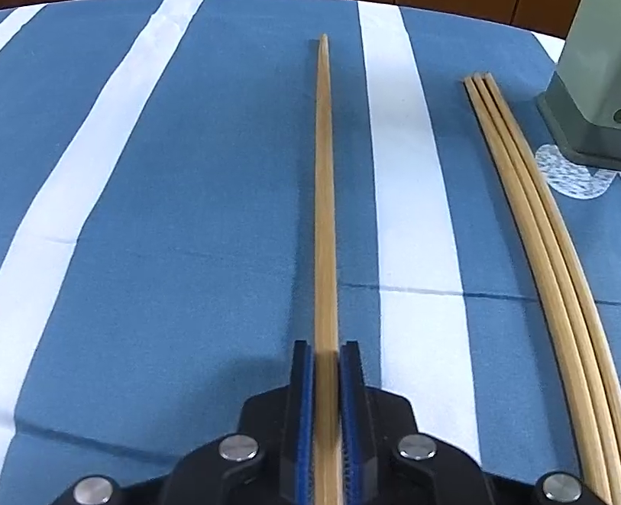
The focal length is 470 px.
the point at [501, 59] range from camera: 25.5 cm
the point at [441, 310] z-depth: 14.5 cm
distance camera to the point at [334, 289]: 14.3 cm
